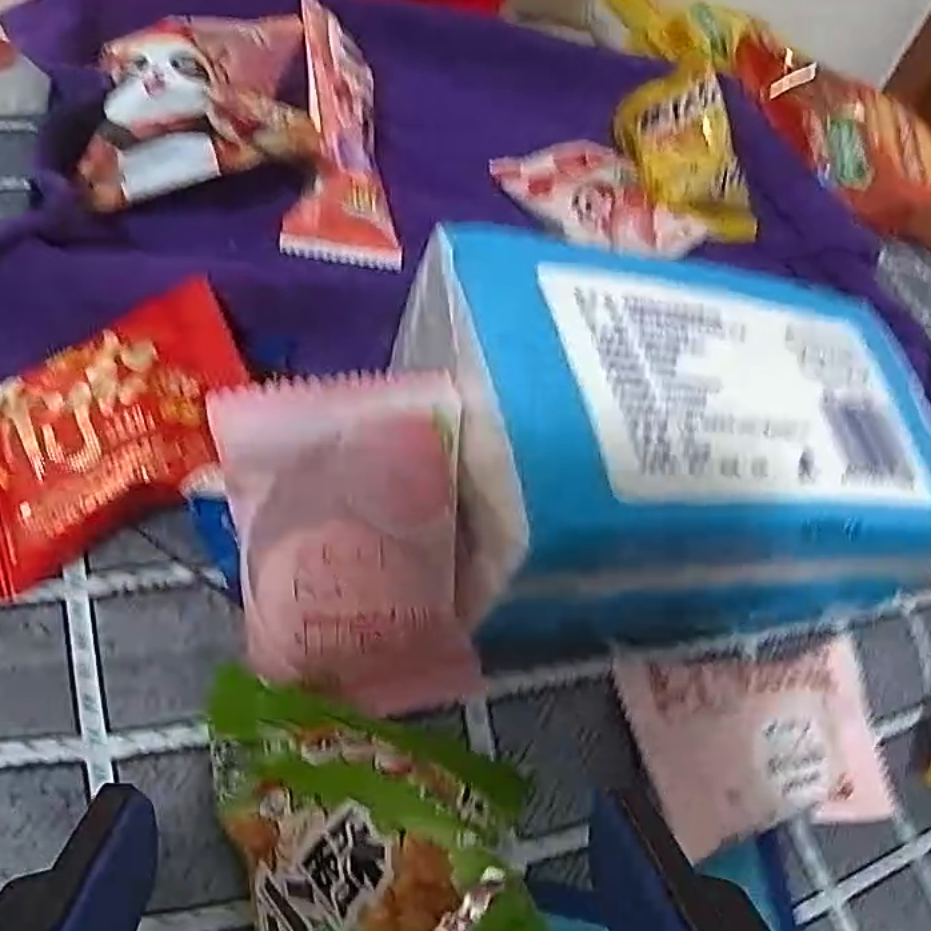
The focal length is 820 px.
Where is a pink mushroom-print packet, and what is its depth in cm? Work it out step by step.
Pixel: (338, 472)
Endpoints: (331, 380), (356, 703)
Span in the image = sqrt((356 - 331)^2 + (703 - 380)^2) = 324 px
True span: about 6.7 cm
Distance = focal length * true span / span in the image = 820 * 6.7 / 324 = 17.0 cm
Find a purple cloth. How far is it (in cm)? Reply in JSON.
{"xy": [471, 87], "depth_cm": 32.0}
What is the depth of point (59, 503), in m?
0.168
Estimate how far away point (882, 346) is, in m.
0.212
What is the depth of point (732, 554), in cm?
17.1
